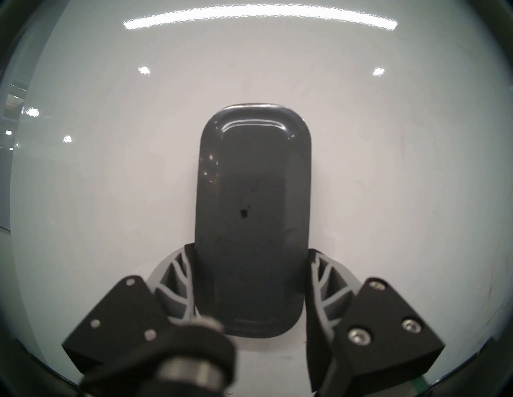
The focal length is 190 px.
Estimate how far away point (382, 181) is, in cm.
11.3
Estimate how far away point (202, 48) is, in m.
0.12
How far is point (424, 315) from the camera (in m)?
0.11
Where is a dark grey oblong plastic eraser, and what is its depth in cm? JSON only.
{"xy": [255, 149], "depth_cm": 9.4}
